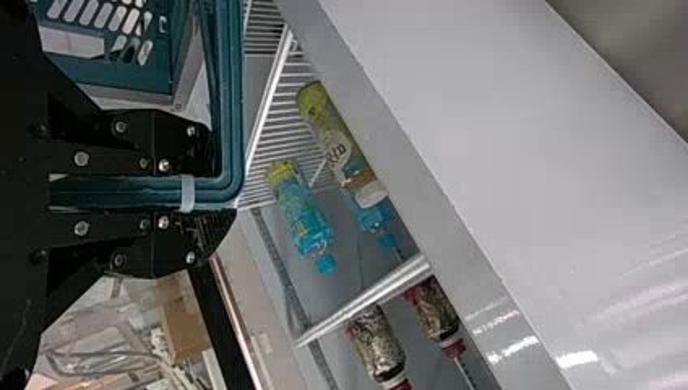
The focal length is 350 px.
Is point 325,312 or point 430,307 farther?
point 325,312

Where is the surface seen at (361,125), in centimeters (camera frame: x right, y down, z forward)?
(1.2, -5.0, 26.0)

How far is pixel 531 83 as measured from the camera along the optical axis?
0.360 metres

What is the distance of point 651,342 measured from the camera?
0.683ft

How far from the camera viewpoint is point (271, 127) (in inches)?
21.72

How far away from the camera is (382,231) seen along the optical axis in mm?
680

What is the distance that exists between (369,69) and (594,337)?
217 millimetres

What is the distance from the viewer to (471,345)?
776 mm

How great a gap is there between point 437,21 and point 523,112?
12.6cm

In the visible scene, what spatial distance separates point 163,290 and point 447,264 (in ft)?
2.068

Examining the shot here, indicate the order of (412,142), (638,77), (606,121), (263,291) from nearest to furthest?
(412,142) → (606,121) → (638,77) → (263,291)

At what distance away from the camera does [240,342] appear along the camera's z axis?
23.67 inches

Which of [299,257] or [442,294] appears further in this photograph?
[299,257]

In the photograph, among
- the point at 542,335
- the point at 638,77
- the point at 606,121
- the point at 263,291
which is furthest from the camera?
the point at 263,291

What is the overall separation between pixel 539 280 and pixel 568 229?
0.205 ft

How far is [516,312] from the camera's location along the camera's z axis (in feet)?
0.617

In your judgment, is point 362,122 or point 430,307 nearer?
point 362,122

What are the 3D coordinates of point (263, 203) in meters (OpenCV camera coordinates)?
(-0.175, 0.022, 0.760)

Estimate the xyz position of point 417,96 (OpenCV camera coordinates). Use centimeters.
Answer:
(5.4, -7.2, 25.8)

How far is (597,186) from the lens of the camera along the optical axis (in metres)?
0.294

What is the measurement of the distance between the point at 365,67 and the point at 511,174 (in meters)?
0.130

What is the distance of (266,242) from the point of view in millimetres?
721

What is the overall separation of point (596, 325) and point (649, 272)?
91 mm
